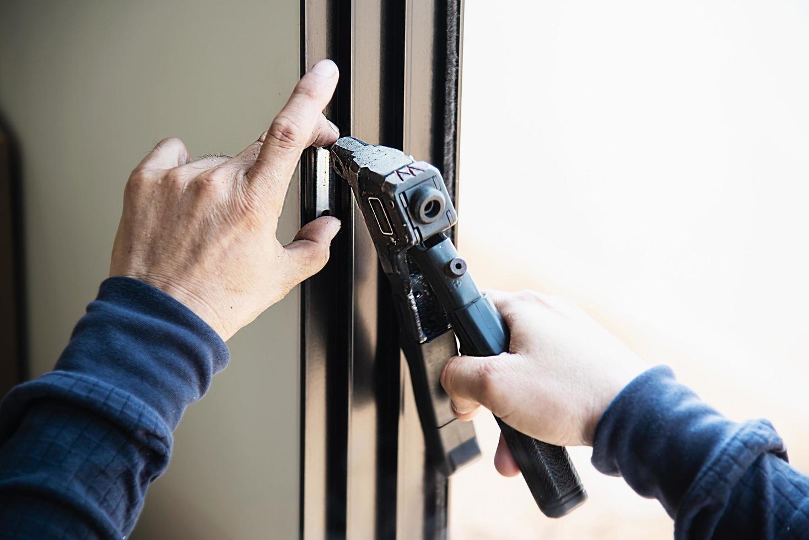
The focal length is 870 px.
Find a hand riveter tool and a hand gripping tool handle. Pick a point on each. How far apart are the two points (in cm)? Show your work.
Hand riveter tool: pixel (442, 311), depth: about 57.7 cm
Hand gripping tool handle: pixel (495, 341), depth: about 54.8 cm
Difference in the image plane: about 3.7 cm
Depth difference = 57.7 - 54.8 = 2.9 cm
Distance = sqrt(difference in the image plane^2 + depth difference^2) = sqrt(3.7^2 + 2.9^2) = 4.7 cm
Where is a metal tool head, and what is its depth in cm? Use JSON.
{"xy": [395, 195], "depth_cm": 50.1}
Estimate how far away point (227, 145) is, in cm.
67.3
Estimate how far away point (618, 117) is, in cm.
57.5
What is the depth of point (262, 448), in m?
0.70
